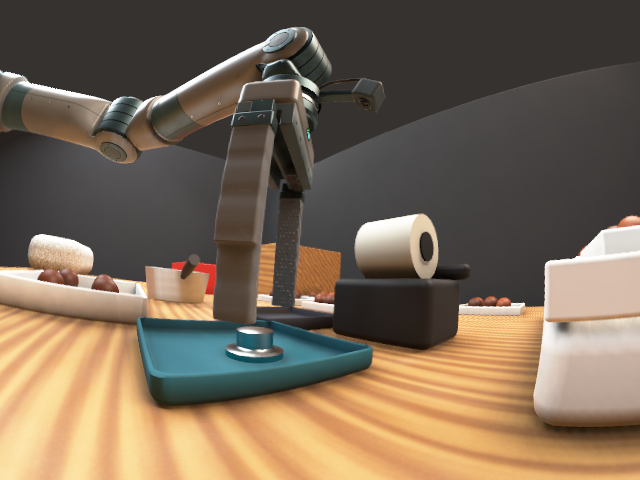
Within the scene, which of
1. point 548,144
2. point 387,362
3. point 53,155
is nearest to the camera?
point 387,362

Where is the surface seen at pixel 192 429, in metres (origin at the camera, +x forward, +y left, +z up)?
(0.079, 0.052, -0.078)

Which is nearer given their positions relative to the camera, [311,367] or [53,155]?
[311,367]

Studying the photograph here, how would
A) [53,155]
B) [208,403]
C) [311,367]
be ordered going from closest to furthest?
[208,403], [311,367], [53,155]

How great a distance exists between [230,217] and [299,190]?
0.164 m

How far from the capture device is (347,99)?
0.232m

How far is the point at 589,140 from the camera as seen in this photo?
526 millimetres

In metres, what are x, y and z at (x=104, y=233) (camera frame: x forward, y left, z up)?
(1.402, 1.500, 0.045)

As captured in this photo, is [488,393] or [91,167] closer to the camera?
[488,393]

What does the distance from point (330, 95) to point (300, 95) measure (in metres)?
0.060

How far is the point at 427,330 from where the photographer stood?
233 mm

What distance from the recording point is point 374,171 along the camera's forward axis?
4.285 ft

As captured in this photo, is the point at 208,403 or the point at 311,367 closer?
the point at 208,403

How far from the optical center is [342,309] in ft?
1.047

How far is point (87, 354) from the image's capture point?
0.118 m

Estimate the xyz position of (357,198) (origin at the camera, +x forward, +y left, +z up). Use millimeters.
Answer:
(1371, -198, 220)

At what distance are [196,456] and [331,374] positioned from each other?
107 mm

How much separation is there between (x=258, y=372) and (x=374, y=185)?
4.130ft

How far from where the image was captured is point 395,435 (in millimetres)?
87

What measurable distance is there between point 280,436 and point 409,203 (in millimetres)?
1144

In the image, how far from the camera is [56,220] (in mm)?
1148

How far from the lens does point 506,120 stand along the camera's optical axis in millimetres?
792

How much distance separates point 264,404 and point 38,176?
7.262 feet
